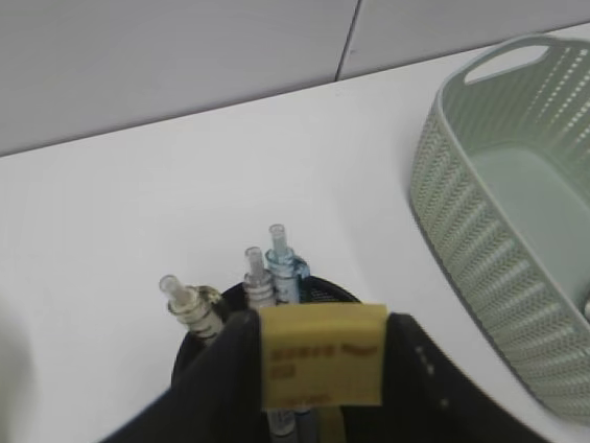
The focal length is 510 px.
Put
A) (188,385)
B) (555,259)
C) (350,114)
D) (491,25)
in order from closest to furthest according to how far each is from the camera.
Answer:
(188,385) → (555,259) → (350,114) → (491,25)

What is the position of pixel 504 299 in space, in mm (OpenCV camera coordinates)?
(107, 40, 261)

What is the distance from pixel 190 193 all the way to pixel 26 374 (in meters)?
0.13

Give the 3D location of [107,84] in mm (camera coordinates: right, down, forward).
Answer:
(-110, -81, 305)

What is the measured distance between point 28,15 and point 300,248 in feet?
0.61

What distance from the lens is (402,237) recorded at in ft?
1.09

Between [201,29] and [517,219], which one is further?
[517,219]

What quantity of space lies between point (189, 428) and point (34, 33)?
0.821 ft

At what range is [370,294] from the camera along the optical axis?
310mm

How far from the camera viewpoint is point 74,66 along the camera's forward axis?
0.938 feet

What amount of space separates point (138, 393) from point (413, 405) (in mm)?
208

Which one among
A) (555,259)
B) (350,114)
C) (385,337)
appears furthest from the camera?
(350,114)

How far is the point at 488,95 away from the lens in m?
0.32

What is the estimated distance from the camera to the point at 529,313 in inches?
9.71

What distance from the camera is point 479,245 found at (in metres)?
0.26

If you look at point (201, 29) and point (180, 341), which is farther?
point (201, 29)

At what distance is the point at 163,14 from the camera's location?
11.04 inches

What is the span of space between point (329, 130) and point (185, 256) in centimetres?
13.8

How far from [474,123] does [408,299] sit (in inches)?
4.97

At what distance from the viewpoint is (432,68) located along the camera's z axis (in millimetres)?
411

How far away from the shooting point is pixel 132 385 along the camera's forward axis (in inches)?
10.46

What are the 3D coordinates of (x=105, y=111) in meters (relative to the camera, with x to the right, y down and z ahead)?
(-0.117, -0.068, 0.322)

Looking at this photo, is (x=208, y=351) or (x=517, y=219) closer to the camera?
(x=208, y=351)
